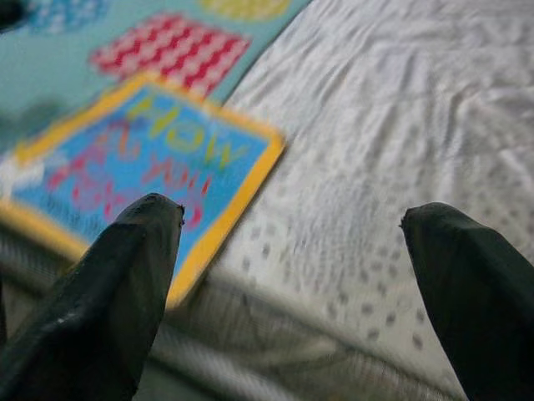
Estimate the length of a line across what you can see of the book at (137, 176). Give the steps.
Physical span ≈ 16.3 cm
Edges: (44, 131), (234, 224)
Span in the image = √((234 − 44)² + (224 − 131)²) = 212 px
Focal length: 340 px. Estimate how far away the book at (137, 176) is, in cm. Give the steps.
Depth = focal length × physical span ÷ span in the image = 340 × 16.3 ÷ 212 = 26.1 cm
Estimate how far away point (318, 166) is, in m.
0.299
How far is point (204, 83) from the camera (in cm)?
35.0
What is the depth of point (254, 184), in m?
0.270
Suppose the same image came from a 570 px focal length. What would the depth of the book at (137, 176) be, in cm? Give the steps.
Depth = focal length × physical span ÷ span in the image = 570 × 16.3 ÷ 212 = 43.8 cm
